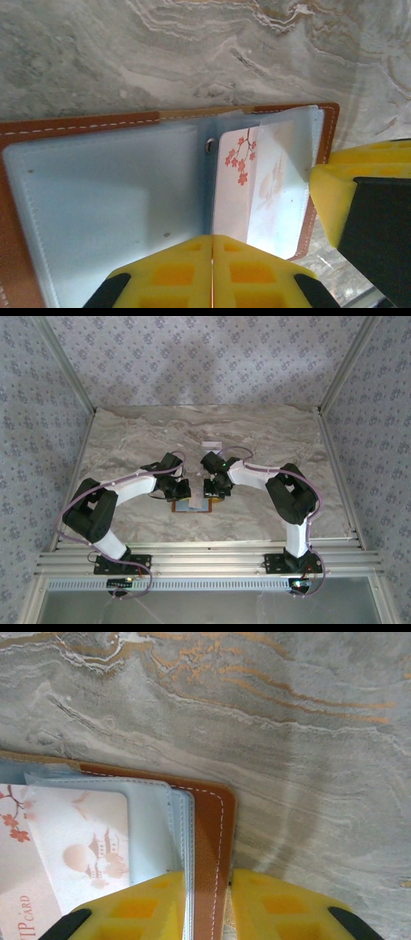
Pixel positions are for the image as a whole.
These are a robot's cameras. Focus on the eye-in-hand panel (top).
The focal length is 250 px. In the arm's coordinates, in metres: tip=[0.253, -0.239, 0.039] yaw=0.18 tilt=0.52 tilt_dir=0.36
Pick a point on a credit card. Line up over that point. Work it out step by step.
Credit card: at (276, 186)
Going straight down, the gripper lands at: (187, 217)
Offset right in the picture ≈ 0.045 m
Offset up in the picture ≈ 0.007 m
Picture right, in the arm's axes = (cos(yaw), sin(yaw)) = (cos(0.18), sin(0.18)) = (0.984, 0.179)
Picture up, in the arm's axes = (-sin(yaw), cos(yaw)) = (-0.179, 0.984)
Move = offset right × picture right + offset up × picture up = 0.045 × (0.984, 0.179) + 0.007 × (-0.179, 0.984) = (0.043, 0.015) m
Goal = tip + move = (0.253, -0.239) + (0.043, 0.015) = (0.296, -0.224) m
Distance to move = √(0.043² + 0.015²) = 0.046 m
Lined up before the move (within 0.02 m)? 0.046 ≥ 0.02, so no
